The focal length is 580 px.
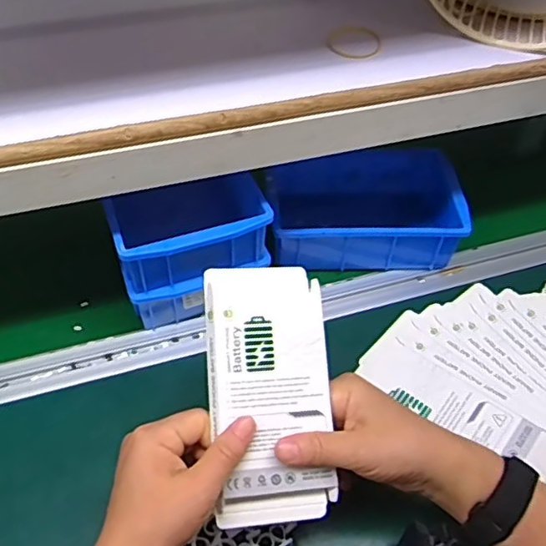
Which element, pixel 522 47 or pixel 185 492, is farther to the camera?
pixel 522 47

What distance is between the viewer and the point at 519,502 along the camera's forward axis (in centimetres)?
38.4

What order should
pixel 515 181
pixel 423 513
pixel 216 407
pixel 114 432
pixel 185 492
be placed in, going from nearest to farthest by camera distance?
1. pixel 185 492
2. pixel 216 407
3. pixel 423 513
4. pixel 114 432
5. pixel 515 181

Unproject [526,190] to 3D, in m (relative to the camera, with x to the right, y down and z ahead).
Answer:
(0.475, -0.154, 1.096)

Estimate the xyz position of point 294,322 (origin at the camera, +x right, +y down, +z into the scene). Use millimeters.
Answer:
(15, 35, 409)

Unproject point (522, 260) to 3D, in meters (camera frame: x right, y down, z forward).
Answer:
(0.276, -0.013, 0.646)

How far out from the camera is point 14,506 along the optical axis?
45.1cm

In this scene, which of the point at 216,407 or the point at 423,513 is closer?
the point at 216,407

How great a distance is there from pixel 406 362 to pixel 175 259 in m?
0.226

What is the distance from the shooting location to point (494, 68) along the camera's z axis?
1.531ft

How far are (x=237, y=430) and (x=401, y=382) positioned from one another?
0.650 ft

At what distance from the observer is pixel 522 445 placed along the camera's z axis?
0.478 m

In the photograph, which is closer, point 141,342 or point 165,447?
point 165,447

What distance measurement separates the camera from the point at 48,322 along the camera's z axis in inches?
22.77

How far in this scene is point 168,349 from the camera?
1.803 ft

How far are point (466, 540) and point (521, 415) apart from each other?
141 millimetres

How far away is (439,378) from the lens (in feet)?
1.689

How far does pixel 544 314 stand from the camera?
536mm

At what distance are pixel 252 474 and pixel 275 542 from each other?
0.086 m

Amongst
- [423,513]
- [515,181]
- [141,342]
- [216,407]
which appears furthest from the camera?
[515,181]

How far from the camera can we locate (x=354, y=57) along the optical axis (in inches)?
18.22

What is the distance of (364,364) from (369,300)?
73mm

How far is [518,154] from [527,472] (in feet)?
2.609
